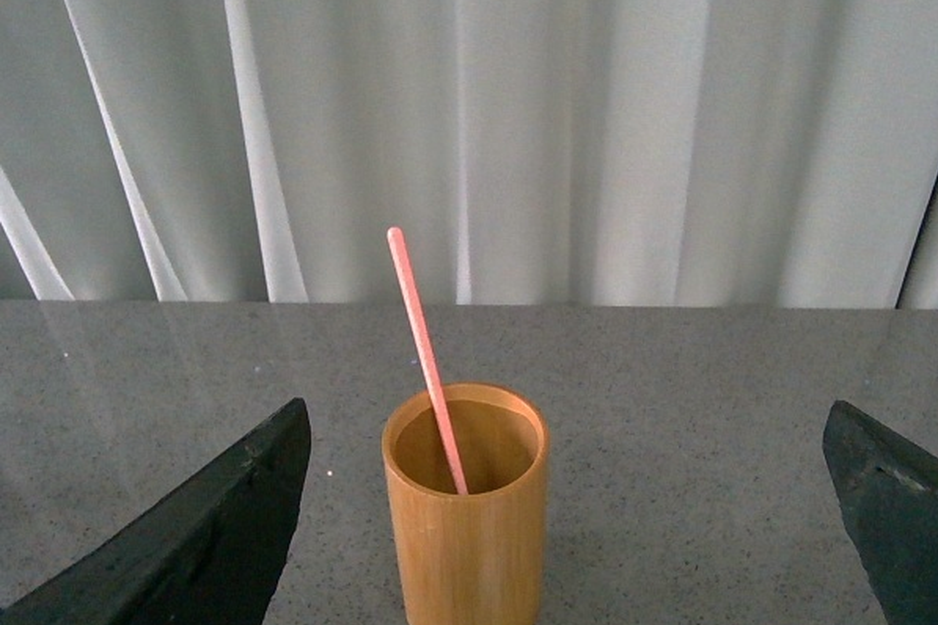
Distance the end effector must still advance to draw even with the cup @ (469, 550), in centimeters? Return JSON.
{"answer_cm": 11.2}

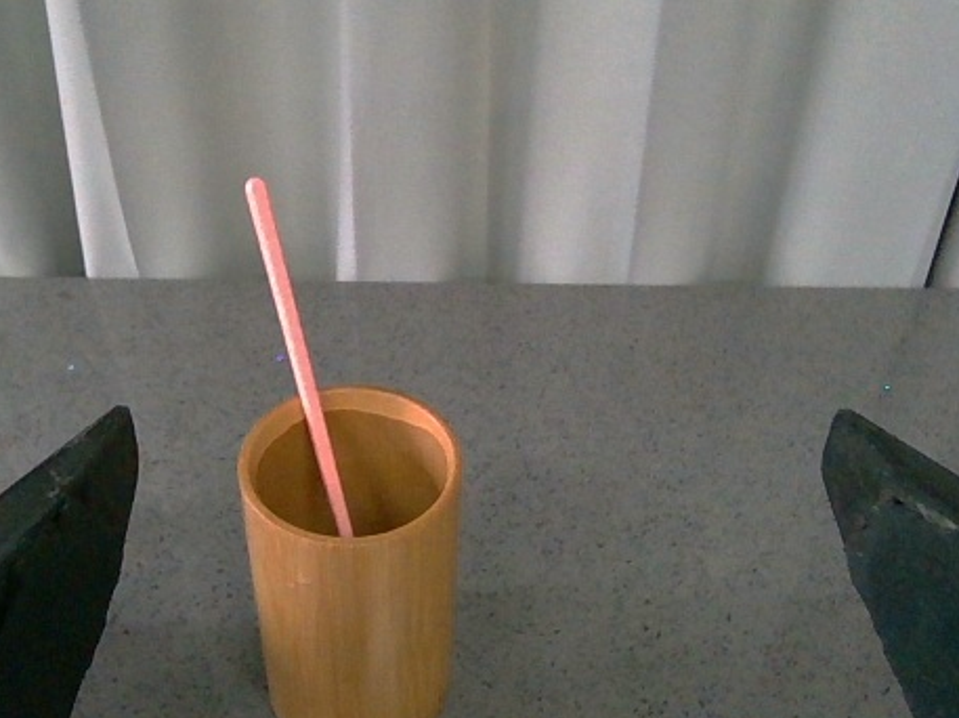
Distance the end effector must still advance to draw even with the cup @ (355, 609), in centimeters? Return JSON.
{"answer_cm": 11.2}

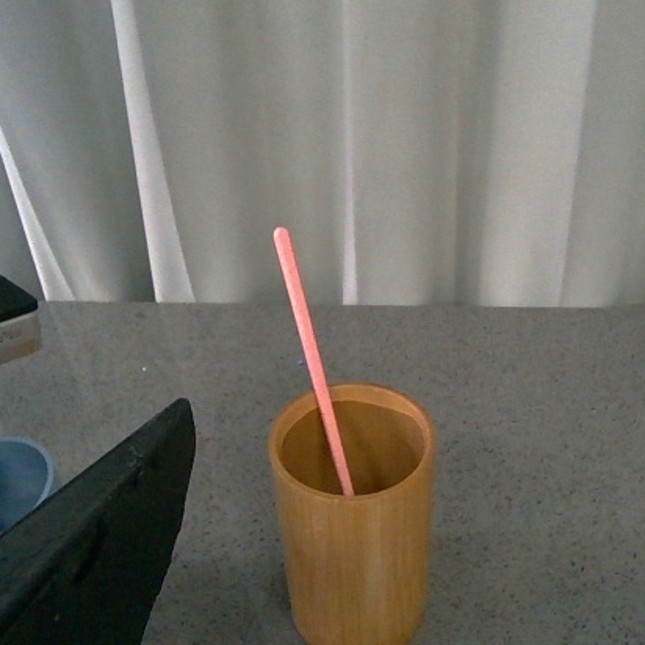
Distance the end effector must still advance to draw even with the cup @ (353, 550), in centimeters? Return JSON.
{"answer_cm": 11.1}

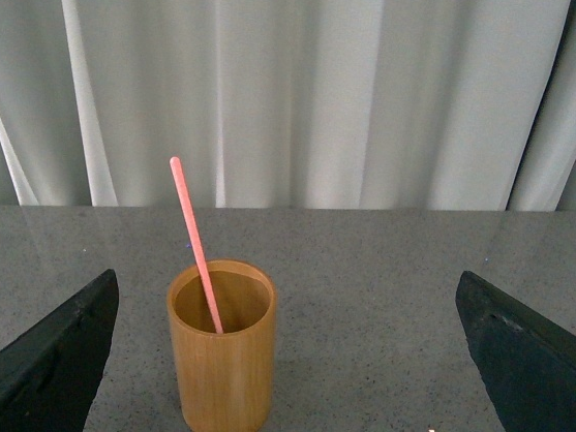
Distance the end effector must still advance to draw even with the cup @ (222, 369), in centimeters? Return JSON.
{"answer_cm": 11.2}

